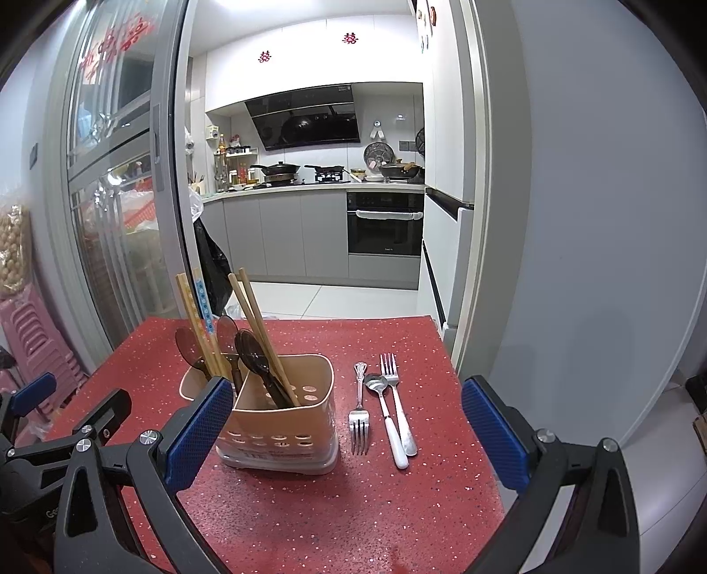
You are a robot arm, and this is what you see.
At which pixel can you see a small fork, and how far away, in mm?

(359, 415), 346 millimeters

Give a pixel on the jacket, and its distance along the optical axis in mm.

I don't see any jacket in this image.

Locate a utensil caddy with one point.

(283, 424)

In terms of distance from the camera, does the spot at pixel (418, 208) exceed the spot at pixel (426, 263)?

yes

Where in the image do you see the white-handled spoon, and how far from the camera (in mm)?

(388, 420), 346 millimeters

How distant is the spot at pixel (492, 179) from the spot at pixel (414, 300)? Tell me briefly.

The distance from the spot at pixel (414, 300) to the spot at pixel (492, 179) is 1636 millimeters.

